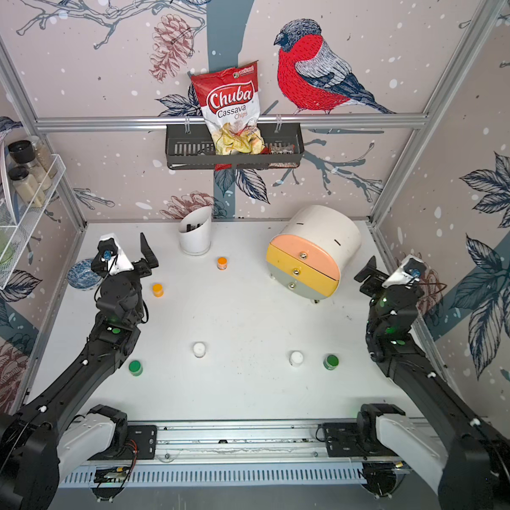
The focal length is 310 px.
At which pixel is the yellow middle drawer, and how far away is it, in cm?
(327, 284), 85.6 cm
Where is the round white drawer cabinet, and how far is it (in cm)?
(308, 258), 85.0 cm
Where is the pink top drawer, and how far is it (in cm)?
(309, 251), 85.2 cm
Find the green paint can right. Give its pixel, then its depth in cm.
(331, 362), 83.9 cm
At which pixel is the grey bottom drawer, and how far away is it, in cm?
(292, 283), 96.4 cm
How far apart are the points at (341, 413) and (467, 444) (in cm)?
41.3
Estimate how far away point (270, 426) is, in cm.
78.0
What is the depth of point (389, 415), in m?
0.640
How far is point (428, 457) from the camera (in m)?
0.506
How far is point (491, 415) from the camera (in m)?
0.781
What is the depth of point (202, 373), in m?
0.864
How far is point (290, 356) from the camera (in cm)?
86.1
